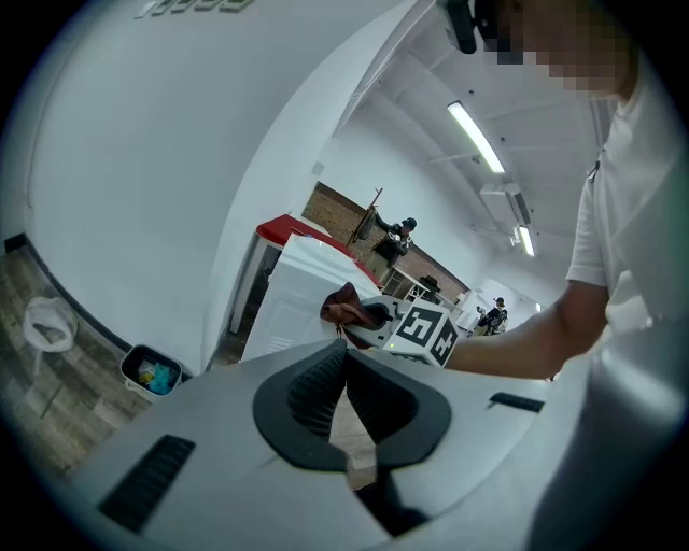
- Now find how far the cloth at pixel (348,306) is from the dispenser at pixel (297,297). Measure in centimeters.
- Somewhere around 10.2 centimeters.
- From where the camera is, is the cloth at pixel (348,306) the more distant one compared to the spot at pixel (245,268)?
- No.
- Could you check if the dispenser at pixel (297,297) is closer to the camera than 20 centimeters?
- No.
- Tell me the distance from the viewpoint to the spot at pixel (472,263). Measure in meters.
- Depth: 3.832 meters.
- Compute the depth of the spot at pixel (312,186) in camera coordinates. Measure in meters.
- About 2.406 meters from the camera.
